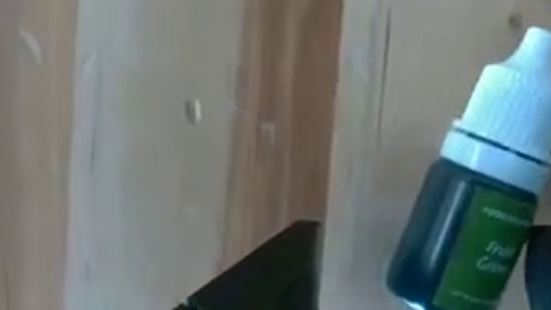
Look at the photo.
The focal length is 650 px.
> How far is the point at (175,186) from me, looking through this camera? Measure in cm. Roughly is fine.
12 centimetres
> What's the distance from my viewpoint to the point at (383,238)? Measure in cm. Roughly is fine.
12 centimetres
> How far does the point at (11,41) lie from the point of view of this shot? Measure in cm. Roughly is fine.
12 centimetres
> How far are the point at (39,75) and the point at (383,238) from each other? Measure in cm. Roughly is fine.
7 centimetres
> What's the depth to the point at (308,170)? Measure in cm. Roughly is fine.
12 centimetres
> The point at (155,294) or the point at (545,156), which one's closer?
the point at (545,156)
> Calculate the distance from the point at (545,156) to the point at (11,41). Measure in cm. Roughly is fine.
9 centimetres
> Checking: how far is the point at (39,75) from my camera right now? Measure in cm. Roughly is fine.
12 centimetres
